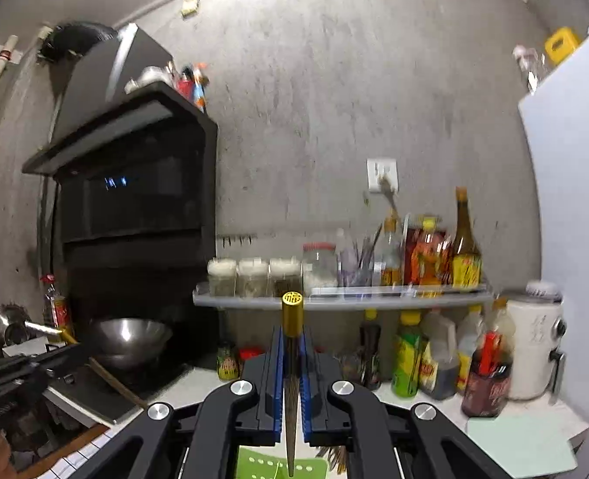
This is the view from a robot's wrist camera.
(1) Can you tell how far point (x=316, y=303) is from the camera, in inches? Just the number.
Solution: 24.2
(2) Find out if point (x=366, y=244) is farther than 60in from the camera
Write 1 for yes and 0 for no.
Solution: 0
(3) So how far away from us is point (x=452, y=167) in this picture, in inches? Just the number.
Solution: 26.7
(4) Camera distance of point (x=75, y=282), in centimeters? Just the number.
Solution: 93.0
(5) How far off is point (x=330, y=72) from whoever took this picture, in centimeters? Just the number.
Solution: 76.2
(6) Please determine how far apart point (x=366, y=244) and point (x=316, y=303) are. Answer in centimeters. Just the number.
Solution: 18.8
